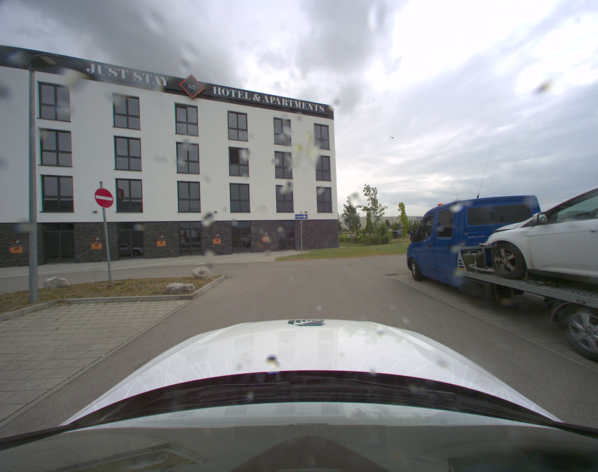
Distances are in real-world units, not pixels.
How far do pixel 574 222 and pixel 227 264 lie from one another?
12.2m

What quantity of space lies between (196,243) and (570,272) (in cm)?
2012

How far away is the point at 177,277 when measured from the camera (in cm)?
797

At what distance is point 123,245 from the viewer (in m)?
17.1

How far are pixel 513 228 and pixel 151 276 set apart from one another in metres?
11.3

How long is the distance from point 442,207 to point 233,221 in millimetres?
16881

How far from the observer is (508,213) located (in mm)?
5686

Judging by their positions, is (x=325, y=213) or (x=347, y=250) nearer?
(x=347, y=250)

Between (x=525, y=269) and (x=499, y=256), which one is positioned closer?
(x=525, y=269)

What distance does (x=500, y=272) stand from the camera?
3977 millimetres

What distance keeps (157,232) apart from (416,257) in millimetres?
18296

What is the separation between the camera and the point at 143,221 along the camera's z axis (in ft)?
56.5

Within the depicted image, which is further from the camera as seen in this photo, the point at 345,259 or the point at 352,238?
the point at 352,238

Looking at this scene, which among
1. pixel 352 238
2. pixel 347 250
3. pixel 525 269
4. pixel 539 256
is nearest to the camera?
pixel 539 256

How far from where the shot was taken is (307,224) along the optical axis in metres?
21.8

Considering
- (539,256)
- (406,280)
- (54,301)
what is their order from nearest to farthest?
1. (539,256)
2. (54,301)
3. (406,280)

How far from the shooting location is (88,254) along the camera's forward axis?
16029 mm

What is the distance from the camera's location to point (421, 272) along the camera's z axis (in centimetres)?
678

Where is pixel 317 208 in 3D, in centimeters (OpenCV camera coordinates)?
(138, -252, 2218)

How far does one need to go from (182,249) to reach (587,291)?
20.7 m

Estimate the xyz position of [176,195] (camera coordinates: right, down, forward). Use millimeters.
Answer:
(-10203, -3166, 18064)

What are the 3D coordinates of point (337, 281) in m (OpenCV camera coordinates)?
(1.13, 1.50, 7.33)

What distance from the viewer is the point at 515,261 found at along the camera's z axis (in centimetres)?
369
